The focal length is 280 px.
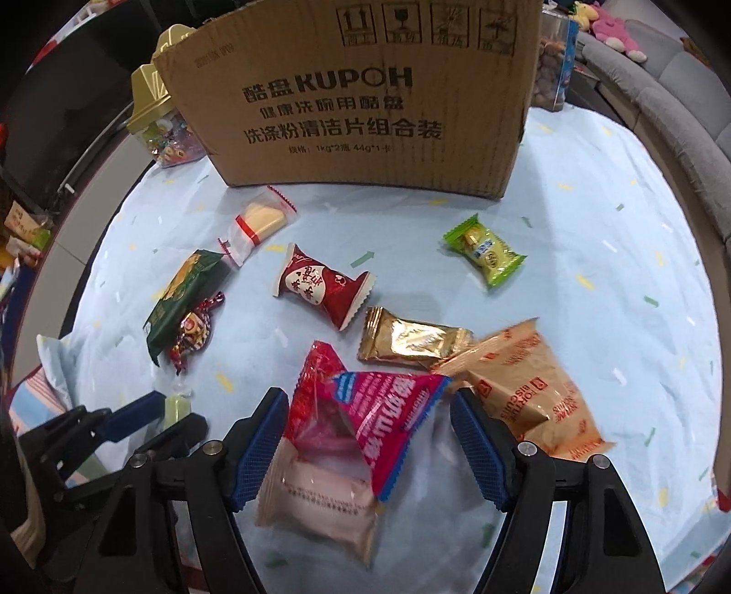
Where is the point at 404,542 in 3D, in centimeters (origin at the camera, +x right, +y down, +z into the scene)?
(1.7, 11.3, 10.5)

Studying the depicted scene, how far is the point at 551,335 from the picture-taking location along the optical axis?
134mm

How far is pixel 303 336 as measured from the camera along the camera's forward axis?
6.14 inches

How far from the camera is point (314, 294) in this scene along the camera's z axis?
146mm

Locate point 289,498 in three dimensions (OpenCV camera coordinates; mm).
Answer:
(-35, 80, 100)

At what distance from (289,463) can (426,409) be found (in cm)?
6.7

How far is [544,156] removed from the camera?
187 millimetres

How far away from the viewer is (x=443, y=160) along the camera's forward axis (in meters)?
0.153

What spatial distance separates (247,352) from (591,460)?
177 mm

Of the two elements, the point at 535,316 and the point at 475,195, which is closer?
the point at 535,316

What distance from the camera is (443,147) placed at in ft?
0.469

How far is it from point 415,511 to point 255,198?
0.760ft

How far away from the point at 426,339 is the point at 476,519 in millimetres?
98

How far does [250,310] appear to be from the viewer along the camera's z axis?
0.549ft

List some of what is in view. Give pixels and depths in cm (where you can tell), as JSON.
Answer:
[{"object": "orange biscuit packet", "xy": [526, 389], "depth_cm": 9.6}, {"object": "grey sofa", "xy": [663, 92]}, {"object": "gold packet", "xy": [407, 341], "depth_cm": 14.1}, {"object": "red packet", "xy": [320, 288], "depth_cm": 14.6}, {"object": "lime green candy", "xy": [484, 251], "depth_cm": 14.7}]

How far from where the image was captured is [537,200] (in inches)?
6.66

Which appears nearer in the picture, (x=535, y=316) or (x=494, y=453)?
(x=494, y=453)

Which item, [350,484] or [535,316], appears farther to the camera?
[535,316]
